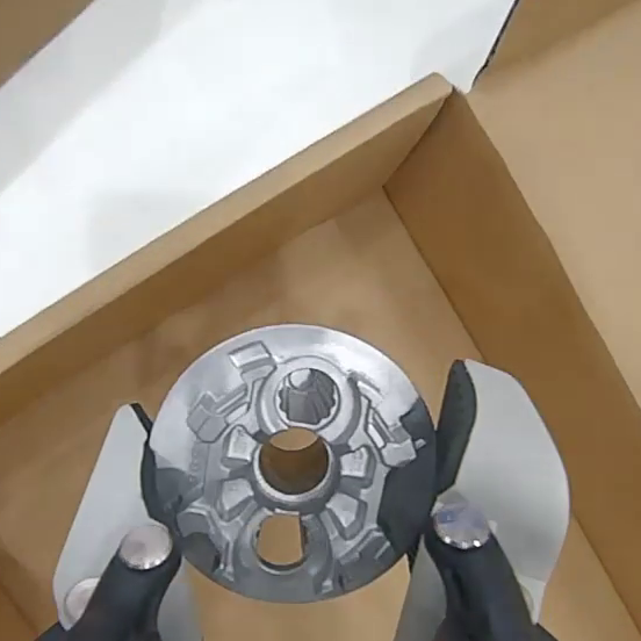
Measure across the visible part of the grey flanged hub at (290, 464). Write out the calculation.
True size ≈ 5.8 cm
Opposite edges: (279, 601), (302, 325)
Size in pixels = √((302 − 279)² + (601 − 325)²) = 277 px
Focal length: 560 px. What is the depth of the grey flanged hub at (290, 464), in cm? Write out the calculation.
Distance = focal length × true size ÷ size in pixels = 560 × 5.8 ÷ 277 = 11.7 cm
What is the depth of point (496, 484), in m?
0.096
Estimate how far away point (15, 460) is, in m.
0.200
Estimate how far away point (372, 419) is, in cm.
11.3
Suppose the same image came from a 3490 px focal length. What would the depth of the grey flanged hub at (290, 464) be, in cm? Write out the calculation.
Distance = focal length × true size ÷ size in pixels = 3490 × 5.8 ÷ 277 = 73.1 cm
